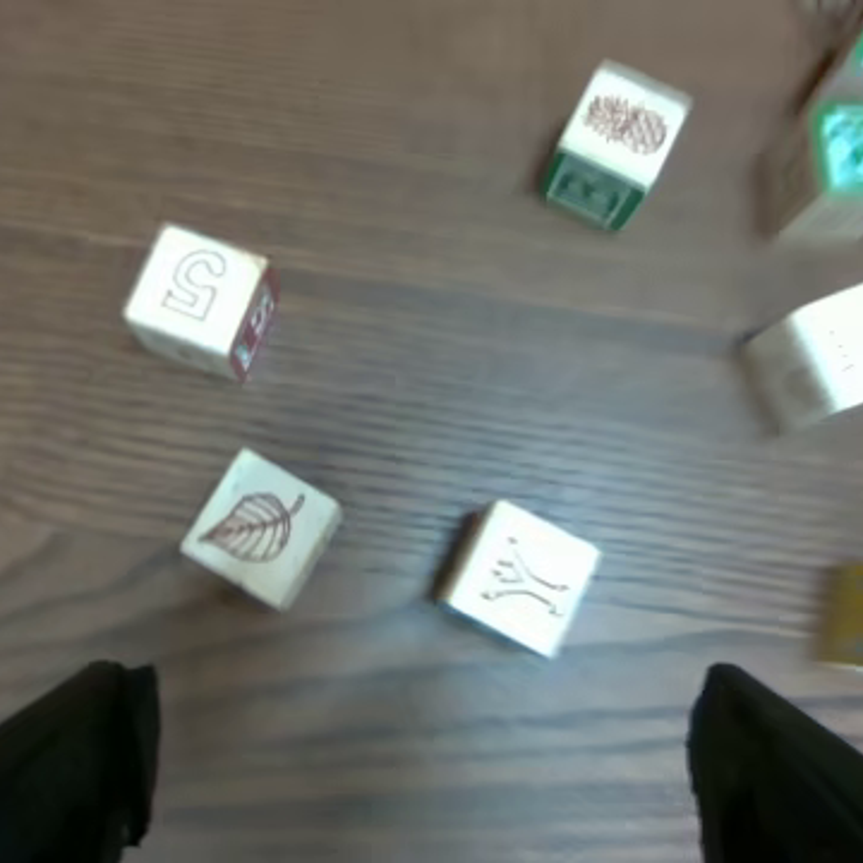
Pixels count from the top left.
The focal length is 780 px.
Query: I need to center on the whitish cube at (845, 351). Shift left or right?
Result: Right, that's it.
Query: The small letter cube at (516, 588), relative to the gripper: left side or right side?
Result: Right, as far as I can tell.
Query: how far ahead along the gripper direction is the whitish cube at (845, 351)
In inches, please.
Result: 5.2 in.
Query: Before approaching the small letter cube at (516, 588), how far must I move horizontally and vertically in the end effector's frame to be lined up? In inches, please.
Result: The gripper should go 1.2 in right and 1.9 in down.
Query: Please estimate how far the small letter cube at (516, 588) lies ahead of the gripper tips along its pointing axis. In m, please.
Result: Around 0.087 m forward.
